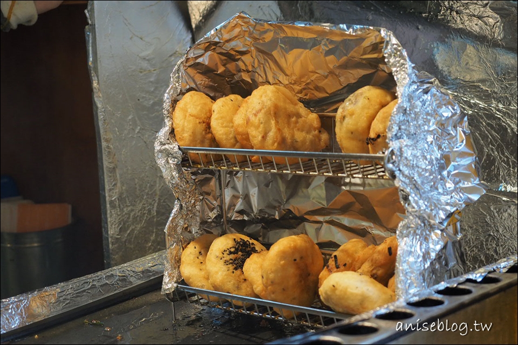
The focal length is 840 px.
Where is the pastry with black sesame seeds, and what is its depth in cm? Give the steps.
Pixel: (231, 264)
Edges: (233, 233), (234, 303)
Span in pixels = √((234 - 233)² + (303 - 233)²) = 70 px
Actual span ≈ 9.0 cm
Distance = focal length × actual span / span in pixels = 840 × 9.0 / 70 = 108.0 cm
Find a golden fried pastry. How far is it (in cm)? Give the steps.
Pixel: (279, 123)
Edges: (240, 109), (328, 142)
Span in pixels = √((328 - 240)² + (142 - 109)²) = 94 px
Actual span ≈ 11.7 cm
Distance = focal length × actual span / span in pixels = 840 × 11.7 / 94 = 104.6 cm
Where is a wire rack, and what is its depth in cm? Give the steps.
Pixel: (287, 163)
Edges: (185, 156), (383, 167)
Span in pixels = √((383 - 185)² + (167 - 156)²) = 198 px
Actual span ≈ 24.8 cm
Distance = focal length × actual span / span in pixels = 840 × 24.8 / 198 = 105.2 cm
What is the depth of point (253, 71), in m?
1.129
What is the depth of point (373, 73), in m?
1.022
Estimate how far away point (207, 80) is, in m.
1.153
